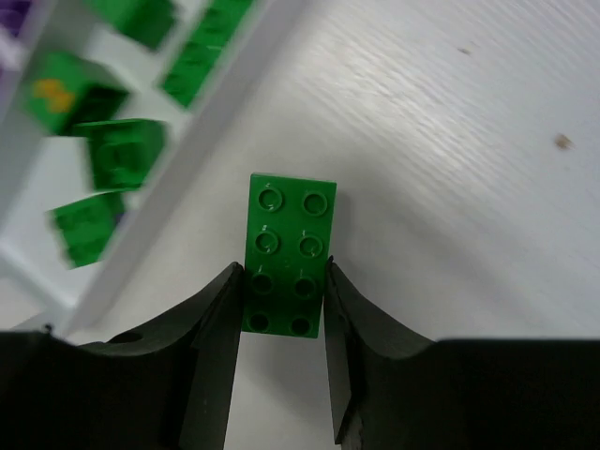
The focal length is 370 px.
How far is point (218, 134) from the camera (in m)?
0.173
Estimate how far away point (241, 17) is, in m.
0.150
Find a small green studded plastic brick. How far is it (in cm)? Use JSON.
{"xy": [291, 210], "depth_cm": 13.5}
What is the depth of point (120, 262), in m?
0.187
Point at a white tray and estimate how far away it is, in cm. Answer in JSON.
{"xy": [42, 169], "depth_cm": 19.1}
